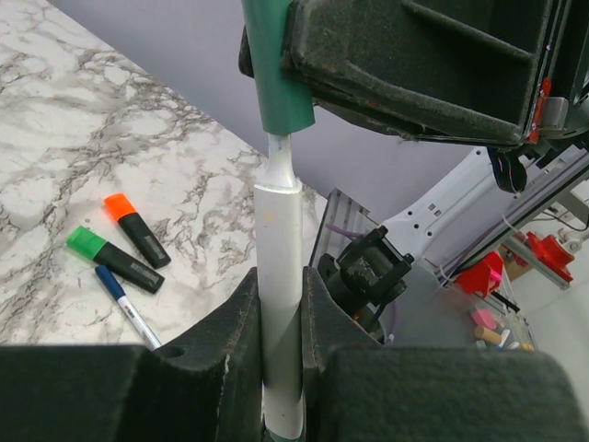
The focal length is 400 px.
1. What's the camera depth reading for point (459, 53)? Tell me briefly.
The camera is 11.1cm from point (459, 53).
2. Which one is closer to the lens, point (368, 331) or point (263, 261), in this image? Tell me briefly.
That's point (263, 261).
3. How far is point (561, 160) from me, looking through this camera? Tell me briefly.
69.6cm from the camera.
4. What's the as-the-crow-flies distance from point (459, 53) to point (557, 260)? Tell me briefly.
Around 146.7cm, point to point.
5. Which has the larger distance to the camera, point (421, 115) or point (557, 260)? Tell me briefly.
Point (557, 260).
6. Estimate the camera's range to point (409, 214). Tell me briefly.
Close to 51.2cm.
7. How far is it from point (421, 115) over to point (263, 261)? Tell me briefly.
5.7cm
